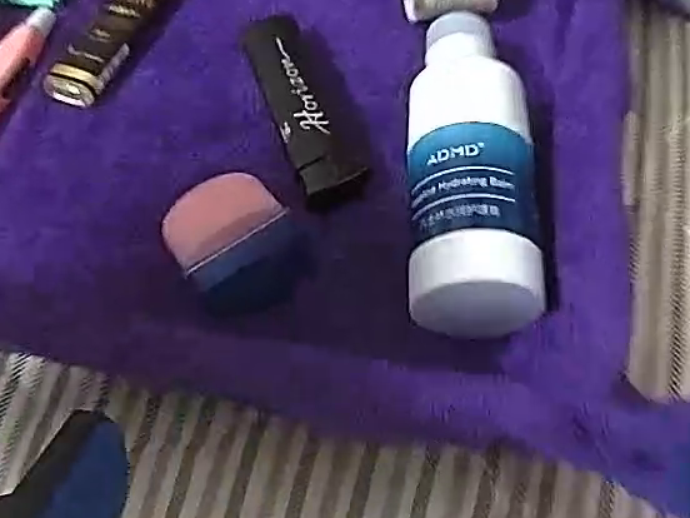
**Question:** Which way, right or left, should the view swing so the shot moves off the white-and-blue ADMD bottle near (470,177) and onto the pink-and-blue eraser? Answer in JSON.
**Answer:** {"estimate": "left"}

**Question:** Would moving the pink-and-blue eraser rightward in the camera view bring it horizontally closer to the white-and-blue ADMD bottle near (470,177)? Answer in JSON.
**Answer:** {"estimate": "yes"}

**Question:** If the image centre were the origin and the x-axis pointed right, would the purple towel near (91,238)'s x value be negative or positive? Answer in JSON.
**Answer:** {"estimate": "negative"}

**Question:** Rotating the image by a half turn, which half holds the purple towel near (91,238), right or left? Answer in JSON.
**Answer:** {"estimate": "right"}

